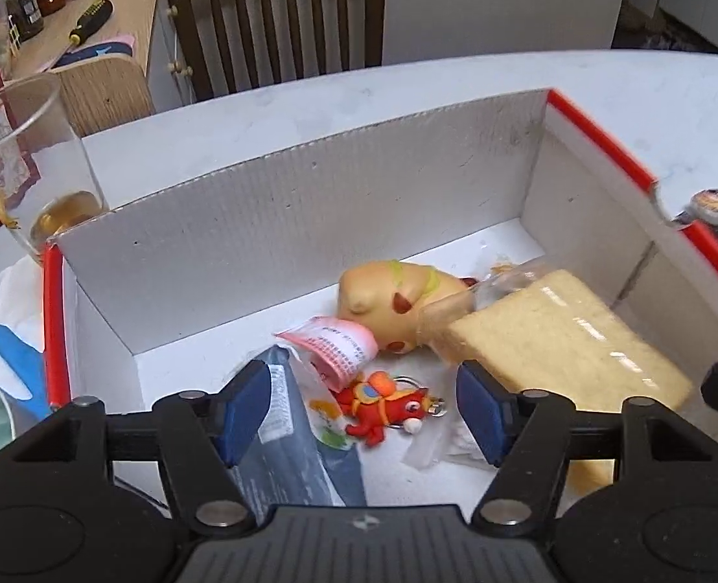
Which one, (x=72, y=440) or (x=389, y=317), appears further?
(x=389, y=317)

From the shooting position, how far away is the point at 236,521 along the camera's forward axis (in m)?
0.059

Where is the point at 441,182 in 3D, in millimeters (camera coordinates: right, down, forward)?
(47, -62, 270)

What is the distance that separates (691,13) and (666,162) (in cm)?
249.3

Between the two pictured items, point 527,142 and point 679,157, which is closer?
point 527,142

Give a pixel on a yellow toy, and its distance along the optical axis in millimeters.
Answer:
(395,289), 241 millimeters

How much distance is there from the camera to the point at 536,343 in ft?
0.682

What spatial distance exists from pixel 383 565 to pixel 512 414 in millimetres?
62

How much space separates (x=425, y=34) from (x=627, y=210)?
3.513ft

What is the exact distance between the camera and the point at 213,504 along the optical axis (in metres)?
0.063

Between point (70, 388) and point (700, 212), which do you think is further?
point (700, 212)

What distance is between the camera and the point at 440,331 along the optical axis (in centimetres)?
23.3

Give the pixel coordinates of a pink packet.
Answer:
(337, 348)

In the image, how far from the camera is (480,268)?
0.305 meters

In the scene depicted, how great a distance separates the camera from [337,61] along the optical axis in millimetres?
1021

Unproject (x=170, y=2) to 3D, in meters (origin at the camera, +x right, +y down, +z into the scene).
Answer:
(-0.364, -0.542, 0.753)

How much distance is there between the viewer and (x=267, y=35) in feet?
3.067

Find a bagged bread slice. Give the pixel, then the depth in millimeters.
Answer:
(557,348), 205 millimeters

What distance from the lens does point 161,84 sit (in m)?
0.527

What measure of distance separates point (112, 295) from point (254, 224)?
0.084 metres

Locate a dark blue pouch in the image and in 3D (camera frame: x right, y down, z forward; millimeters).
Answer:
(291, 445), at (-26, 60, 182)
